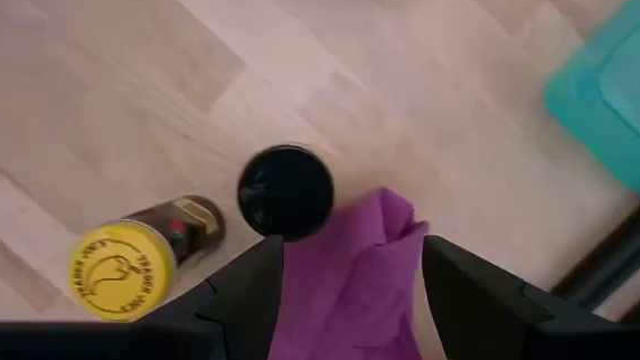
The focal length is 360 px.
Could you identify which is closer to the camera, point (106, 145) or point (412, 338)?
point (412, 338)

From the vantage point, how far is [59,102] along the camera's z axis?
10.81 inches

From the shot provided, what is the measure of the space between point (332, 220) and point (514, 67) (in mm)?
171

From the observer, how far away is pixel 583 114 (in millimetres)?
227

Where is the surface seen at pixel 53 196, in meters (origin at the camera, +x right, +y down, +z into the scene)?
(-0.209, 0.013, 0.282)

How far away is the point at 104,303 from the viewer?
172 mm

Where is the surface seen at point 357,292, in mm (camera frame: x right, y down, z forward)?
(23, 70, 224)

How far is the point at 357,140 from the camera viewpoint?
270 mm

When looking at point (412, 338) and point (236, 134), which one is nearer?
point (412, 338)

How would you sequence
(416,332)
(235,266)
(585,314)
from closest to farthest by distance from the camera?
(585,314), (235,266), (416,332)

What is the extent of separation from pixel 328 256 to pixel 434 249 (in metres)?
0.143

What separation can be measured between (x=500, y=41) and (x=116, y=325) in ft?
0.959

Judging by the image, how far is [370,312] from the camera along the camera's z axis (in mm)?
228

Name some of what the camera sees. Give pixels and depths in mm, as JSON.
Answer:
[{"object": "yellow-lidded jar", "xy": [121, 271], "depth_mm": 171}, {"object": "magenta cloth", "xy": [361, 285], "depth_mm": 223}, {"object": "dark-lidded jar", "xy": [285, 192], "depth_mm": 163}]

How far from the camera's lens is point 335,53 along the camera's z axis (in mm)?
264

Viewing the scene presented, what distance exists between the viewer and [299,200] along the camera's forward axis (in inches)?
6.42

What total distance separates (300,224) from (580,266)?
23.6cm

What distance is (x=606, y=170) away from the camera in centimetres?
26.2
